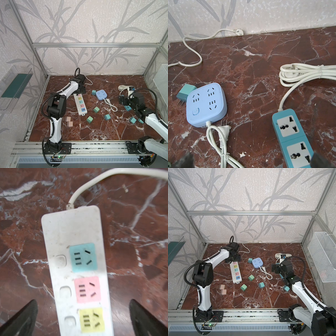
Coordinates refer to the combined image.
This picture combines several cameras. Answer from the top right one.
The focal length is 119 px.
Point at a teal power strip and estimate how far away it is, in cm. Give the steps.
Position in the image: (289, 128)
Endpoints: (284, 158), (311, 148)
Size in pixels = sqrt((311 - 284)^2 + (158 - 148)^2) = 29 px
Physical size: about 5.1 cm
Depth = focal length * physical size / size in pixels = 119 * 5.1 / 29 = 20.9 cm
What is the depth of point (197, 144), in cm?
28.0
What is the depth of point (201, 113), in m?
0.29
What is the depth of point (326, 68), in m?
0.29
